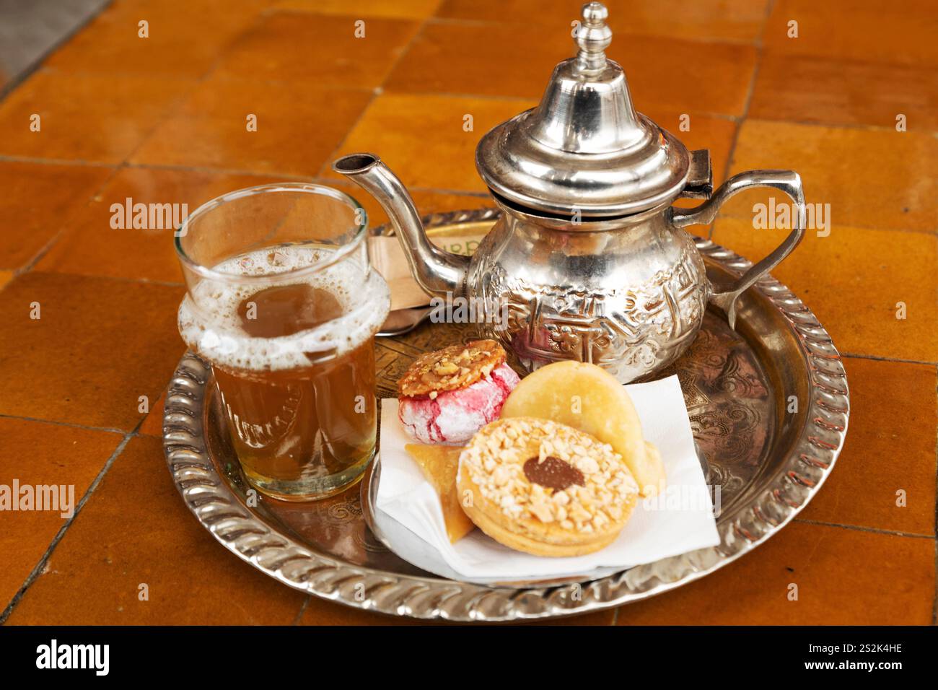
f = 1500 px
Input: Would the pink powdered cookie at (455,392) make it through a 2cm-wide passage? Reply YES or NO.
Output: NO
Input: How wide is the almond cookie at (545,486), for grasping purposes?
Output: 6.7cm
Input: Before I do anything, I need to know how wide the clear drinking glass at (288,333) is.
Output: 8.0cm
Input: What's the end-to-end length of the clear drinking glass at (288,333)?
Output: 12.6cm
